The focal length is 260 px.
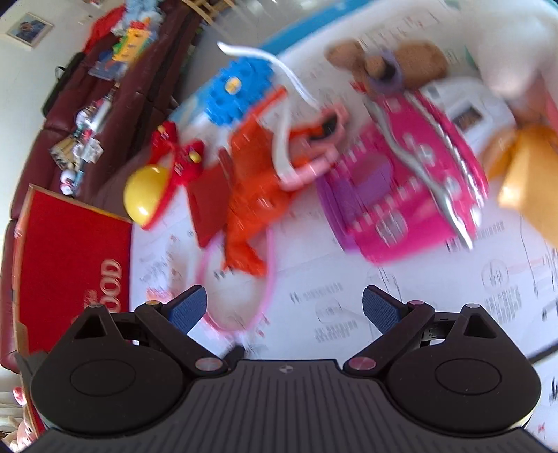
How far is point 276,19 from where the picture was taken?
53.79 inches

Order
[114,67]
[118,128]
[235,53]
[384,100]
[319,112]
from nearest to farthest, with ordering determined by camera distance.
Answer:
[384,100] < [235,53] < [319,112] < [118,128] < [114,67]

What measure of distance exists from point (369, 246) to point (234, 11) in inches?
104.85

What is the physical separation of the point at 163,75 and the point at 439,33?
1746 mm

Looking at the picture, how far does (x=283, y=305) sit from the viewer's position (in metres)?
0.224

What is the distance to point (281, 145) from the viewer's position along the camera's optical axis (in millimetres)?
182

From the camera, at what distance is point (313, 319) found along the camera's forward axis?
8.09 inches

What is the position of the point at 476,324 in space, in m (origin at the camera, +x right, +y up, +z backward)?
(0.067, -0.035, -0.069)

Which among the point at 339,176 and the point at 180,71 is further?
the point at 180,71

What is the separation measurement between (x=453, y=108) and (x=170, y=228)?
366mm

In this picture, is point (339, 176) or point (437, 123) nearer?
point (437, 123)

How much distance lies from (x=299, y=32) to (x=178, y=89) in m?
1.599

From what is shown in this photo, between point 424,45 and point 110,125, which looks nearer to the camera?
point 424,45

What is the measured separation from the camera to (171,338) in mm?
66

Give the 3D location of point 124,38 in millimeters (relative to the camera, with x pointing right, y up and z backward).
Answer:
(-1215, 1402, -1276)

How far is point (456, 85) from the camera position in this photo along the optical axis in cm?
14.5

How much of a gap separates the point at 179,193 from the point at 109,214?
0.159 metres

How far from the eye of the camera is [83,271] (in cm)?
31.9

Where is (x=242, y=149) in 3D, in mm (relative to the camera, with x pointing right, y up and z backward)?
(-42, 72, -235)

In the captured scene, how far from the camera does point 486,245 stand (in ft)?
0.482

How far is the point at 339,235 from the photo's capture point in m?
0.176

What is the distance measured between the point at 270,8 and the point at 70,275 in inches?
83.37

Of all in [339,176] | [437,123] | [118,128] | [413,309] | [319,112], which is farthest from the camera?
[118,128]
